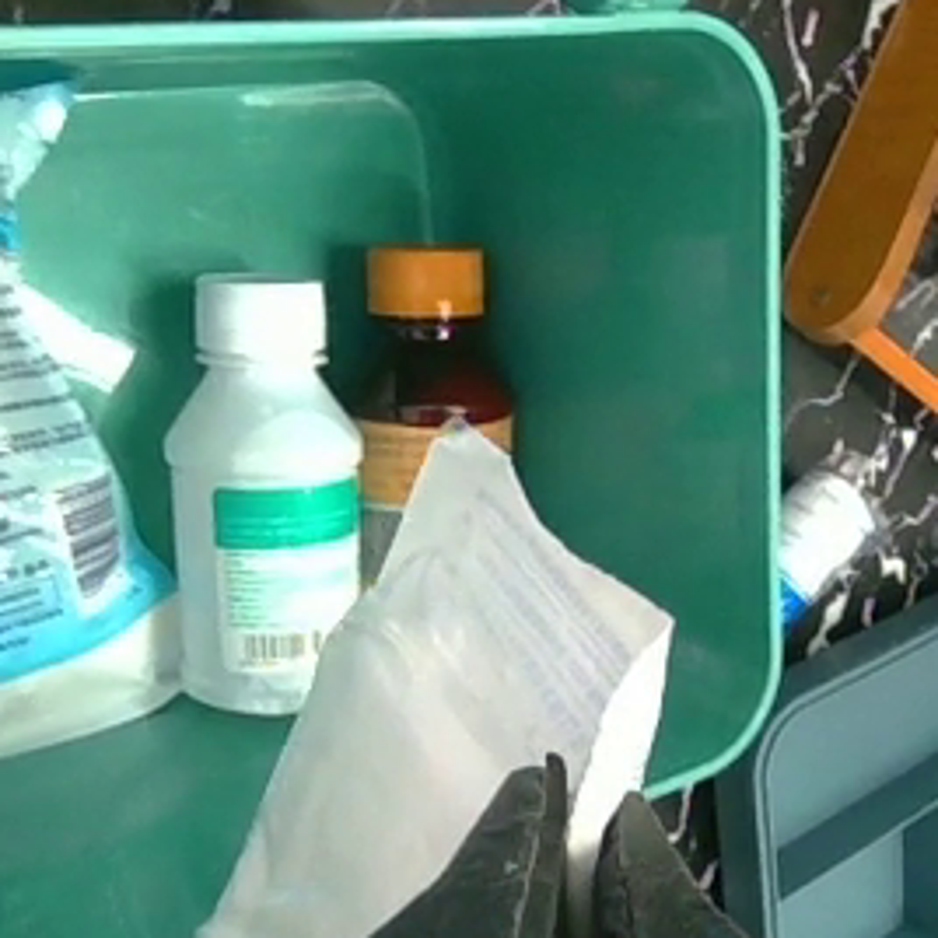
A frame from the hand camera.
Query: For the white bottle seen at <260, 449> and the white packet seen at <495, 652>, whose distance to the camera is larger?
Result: white bottle
